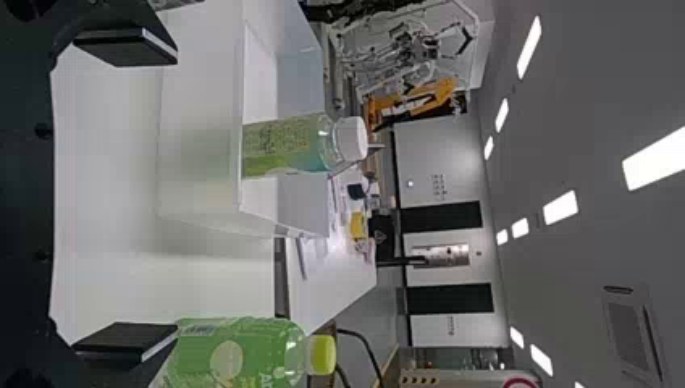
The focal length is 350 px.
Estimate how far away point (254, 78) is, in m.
0.544
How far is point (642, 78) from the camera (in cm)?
277.0
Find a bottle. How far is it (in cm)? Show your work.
Position in the image: (302, 143)
Opposite edges: (302, 116), (306, 169)
Span in the image = √((306 − 302)² + (169 − 116)²) = 53 px
Real span ≈ 4.8 cm
Depth = focal length × real span / span in the image = 350 × 4.8 / 53 = 31.7 cm
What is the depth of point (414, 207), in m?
9.772
